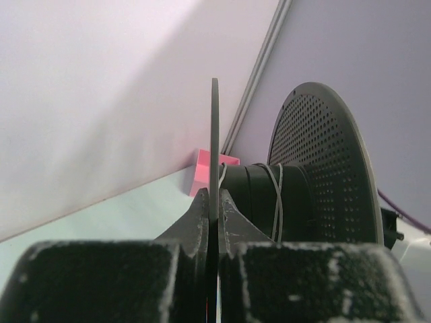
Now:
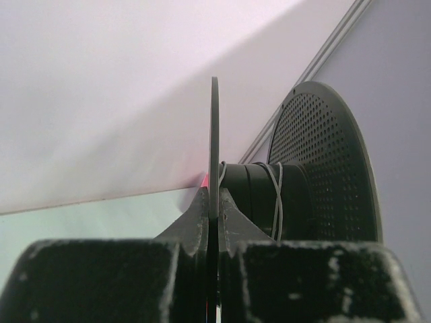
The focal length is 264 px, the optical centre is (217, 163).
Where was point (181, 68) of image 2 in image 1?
[139, 47]
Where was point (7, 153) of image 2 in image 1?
out of view
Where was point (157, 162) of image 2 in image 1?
[146, 149]
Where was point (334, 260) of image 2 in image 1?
on the gripper
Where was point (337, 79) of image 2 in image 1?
[308, 16]
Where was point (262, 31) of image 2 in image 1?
out of view
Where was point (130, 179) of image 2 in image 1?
[124, 172]
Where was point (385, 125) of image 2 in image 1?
[366, 53]
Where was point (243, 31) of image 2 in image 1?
out of view
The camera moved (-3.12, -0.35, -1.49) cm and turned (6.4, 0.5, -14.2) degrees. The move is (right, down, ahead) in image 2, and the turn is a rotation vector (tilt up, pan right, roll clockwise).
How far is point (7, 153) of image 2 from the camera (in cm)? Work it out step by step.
In image 1: out of view, so can't triangulate
Estimated depth ≈ 50.2 cm
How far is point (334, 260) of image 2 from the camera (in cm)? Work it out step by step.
In image 1: it moves with the camera, so can't triangulate
Estimated depth ≈ 3.3 cm
